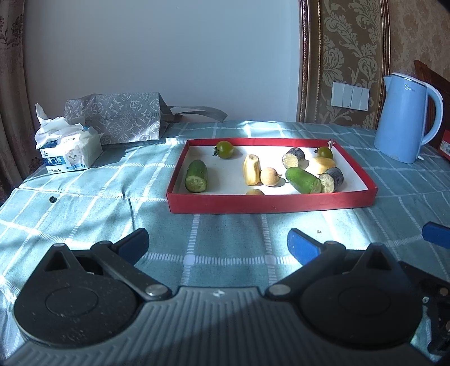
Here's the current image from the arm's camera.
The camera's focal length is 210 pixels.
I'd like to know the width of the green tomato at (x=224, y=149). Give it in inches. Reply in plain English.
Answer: Looks like 1.4 inches.
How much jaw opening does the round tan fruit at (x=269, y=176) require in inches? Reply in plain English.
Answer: Approximately 1.2 inches.
